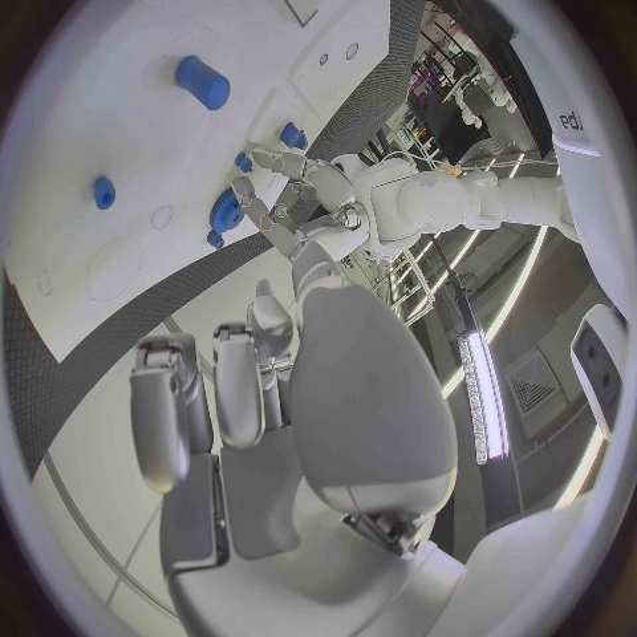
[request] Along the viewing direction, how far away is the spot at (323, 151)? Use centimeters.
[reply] Looks like 33.8 cm.
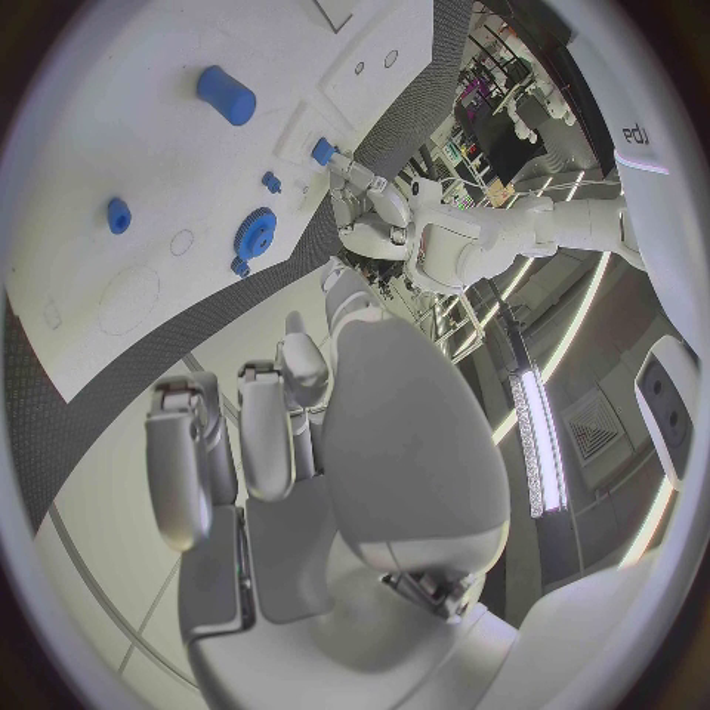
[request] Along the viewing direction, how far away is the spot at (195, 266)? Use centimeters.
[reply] Looks like 17.2 cm.
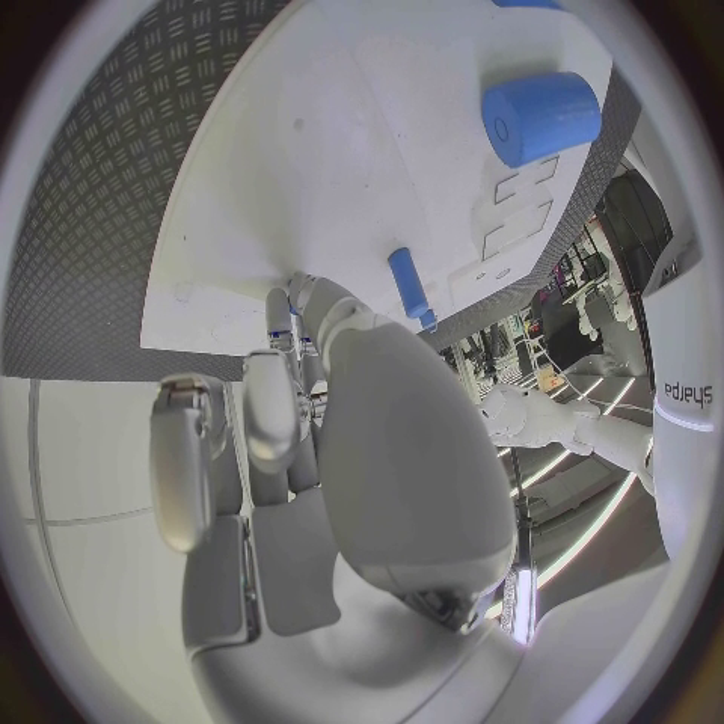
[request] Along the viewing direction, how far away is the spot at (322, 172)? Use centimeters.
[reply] Looks like 7.9 cm.
